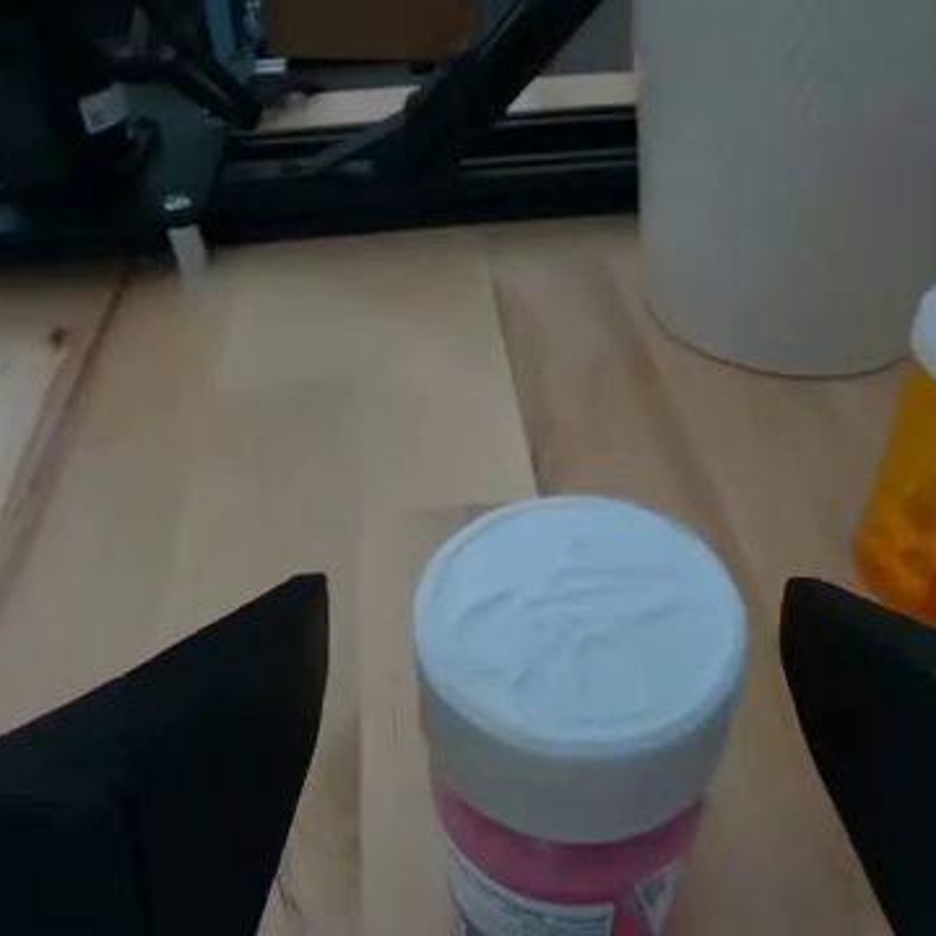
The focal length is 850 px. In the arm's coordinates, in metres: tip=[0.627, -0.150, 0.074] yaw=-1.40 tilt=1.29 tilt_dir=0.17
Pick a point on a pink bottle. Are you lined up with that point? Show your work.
Pink bottle: at (573, 690)
Where the gripper would land if it went straight down: (572, 622)
Offset right in the picture ~ -0.001 m
Offset up in the picture ~ -0.019 m
Picture right, in the arm's axes = (cos(yaw), sin(yaw)) = (cos(-1.40), sin(-1.40)) = (0.170, -0.985)
Picture up, in the arm's axes = (-sin(yaw), cos(yaw)) = (0.985, 0.170)
Move = offset right * picture right + offset up * picture up = -0.001 * (0.170, -0.985) + (-0.019) * (0.985, 0.170) = (-0.019, -0.002) m
Target = tip + move = (0.627, -0.150) + (-0.019, -0.002) = (0.608, -0.152) m
Length of the move = sqrt((-0.019)**2 + (-0.002)**2) = 0.019 m
Lined up (within 0.02 m)? 0.019 < 0.02, so yes
